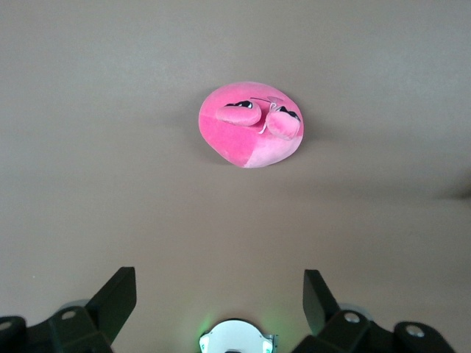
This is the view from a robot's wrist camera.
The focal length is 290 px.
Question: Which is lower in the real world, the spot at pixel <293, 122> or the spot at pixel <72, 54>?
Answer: The spot at pixel <72, 54> is lower.

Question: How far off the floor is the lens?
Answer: It's 57.5 cm up.

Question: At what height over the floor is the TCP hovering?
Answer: I'd estimate 43.5 cm.

